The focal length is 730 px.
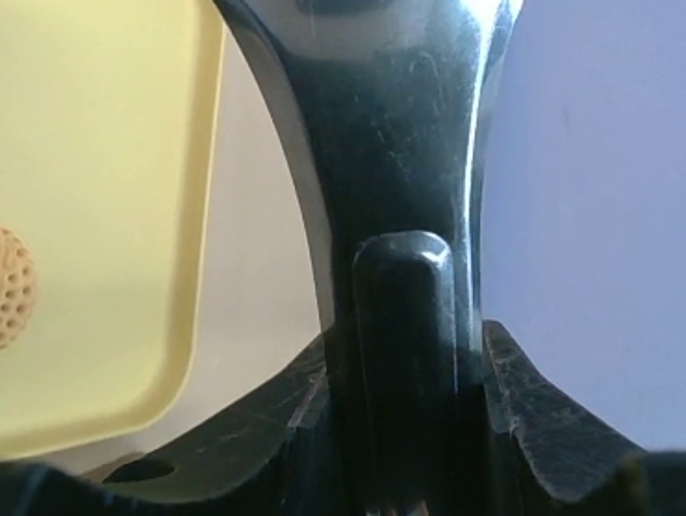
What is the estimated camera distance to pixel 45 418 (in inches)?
12.20

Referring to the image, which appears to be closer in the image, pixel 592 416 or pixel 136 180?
pixel 592 416

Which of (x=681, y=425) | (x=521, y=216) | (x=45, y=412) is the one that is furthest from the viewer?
(x=521, y=216)

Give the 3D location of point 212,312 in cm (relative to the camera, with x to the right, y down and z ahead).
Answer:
(-6.7, 2.9, 39.6)

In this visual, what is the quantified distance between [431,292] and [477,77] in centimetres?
3.0

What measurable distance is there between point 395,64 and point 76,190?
0.247 m

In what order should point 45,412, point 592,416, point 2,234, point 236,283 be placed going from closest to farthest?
1. point 592,416
2. point 2,234
3. point 45,412
4. point 236,283

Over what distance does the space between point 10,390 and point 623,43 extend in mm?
638

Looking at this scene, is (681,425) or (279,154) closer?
(279,154)

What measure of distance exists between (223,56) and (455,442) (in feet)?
1.043

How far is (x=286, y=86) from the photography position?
96 millimetres

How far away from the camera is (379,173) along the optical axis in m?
0.097

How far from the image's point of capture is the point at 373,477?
0.108m

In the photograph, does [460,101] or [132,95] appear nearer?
[460,101]

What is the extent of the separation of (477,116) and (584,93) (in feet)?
2.243

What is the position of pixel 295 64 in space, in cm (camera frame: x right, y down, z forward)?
(-0.6, -2.5, 9.4)

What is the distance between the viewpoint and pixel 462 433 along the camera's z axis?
106mm

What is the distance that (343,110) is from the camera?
9.5 centimetres

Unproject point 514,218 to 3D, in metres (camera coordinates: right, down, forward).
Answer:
(0.182, -0.042, 0.755)

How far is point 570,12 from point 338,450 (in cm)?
72.8

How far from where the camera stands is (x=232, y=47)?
1.281ft

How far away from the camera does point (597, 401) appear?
0.713 metres

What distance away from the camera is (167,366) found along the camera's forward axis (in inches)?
14.32
